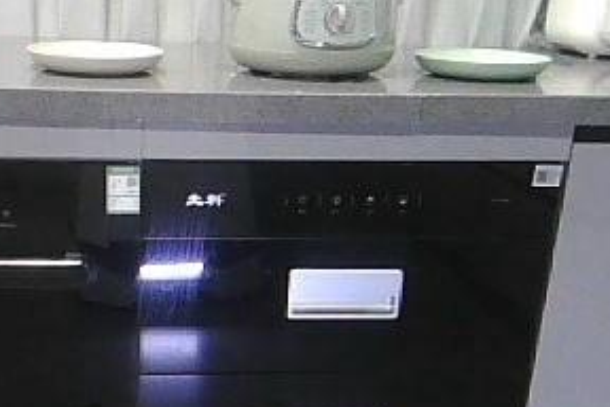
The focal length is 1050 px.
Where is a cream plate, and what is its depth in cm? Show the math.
Pixel: (73, 54)
Opposite edges: (34, 58), (159, 58)
Apparent size = 159 - 34 = 125 px
Real size ≈ 17.3 cm
Distance = focal length * real size / apparent size = 1050 * 17.3 / 125 = 145.3 cm
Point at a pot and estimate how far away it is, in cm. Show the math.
Pixel: (310, 26)
Opposite edges: (233, 23), (394, 26)
Apparent size = sqrt((394 - 233)^2 + (26 - 23)^2) = 161 px
Real size ≈ 22.6 cm
Distance = focal length * real size / apparent size = 1050 * 22.6 / 161 = 147.4 cm
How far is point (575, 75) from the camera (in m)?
1.635
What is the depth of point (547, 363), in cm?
158.0
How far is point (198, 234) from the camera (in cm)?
144.7
